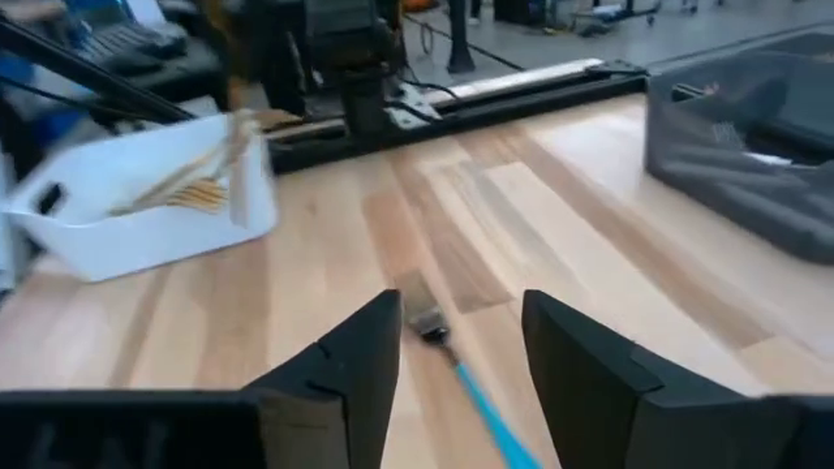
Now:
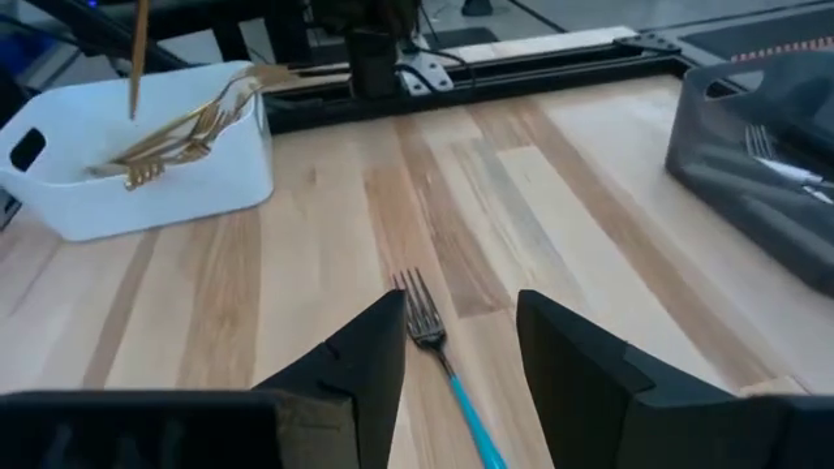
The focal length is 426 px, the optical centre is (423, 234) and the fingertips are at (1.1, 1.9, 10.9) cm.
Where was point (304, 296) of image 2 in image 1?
[311, 309]
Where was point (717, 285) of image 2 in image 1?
[706, 264]
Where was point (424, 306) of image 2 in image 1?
[426, 306]
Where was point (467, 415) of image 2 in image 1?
[474, 397]
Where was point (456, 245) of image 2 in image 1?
[453, 252]
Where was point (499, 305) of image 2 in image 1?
[498, 300]
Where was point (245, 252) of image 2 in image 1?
[253, 275]
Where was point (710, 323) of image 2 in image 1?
[703, 296]
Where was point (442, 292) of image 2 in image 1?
[443, 293]
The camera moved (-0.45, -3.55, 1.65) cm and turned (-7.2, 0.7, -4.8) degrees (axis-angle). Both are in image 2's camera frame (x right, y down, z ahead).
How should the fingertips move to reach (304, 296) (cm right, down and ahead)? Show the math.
Same point in image 1: (311, 309)
Lens distortion: small
Corrected for the turn = (311, 309) rotated by (7.2, -0.7, 4.8) degrees = (303, 245)
Shift in y = 245 - 296 = -51 px
Pixels from centre = 245 - 234 = 11 px
Depth = (focal length · move down - pixels from centre · move ahead) / shift = (426 · (-3.55) - 11 · 1.65) / (-51) = (-1512.3 - 18.15) / (-51) = -1530.45 / (-51) = 30.0 cm
Right of the camera = (x - centre x) · depth / focal length = (304 - 423) · 30.0 / 426 = -8.4 cm
Down from the camera = (y - centre y) · depth / focal length = (296 - 234) · 30.0 / 426 = 4.4 cm
Offset = (right, down, depth) - fingertips = (-8.4, 4.4, 30.0) - (1.1, 1.9, 10.9) = (-9.5, 2.5, 19.1) cm
Between the fingers? no
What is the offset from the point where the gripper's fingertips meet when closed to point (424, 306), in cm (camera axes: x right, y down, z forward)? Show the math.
Same point in image 1: (426, 306)
Lens distortion: small
Corrected for the turn = (426, 306) rotated by (7.2, -0.7, 4.8) degrees = (417, 252)
Shift in y = 252 - 306 = -54 px
Pixels from centre = 252 - 234 = 18 px
Depth = (focal length · move down - pixels from centre · move ahead) / shift = (426 · (-3.55) - 18 · 1.65) / (-54) = (-1512.3 - 29.7) / (-54) = -1542 / (-54) = 28.6 cm
Right of the camera = (x - centre x) · depth / focal length = (424 - 423) · 28.6 / 426 = 0.1 cm
Down from the camera = (y - centre y) · depth / focal length = (306 - 234) · 28.6 / 426 = 4.8 cm
Offset = (right, down, depth) - fingertips = (0.1, 4.8, 28.6) - (1.1, 1.9, 10.9) = (-1.0, 2.9, 17.7) cm
Between the fingers? no
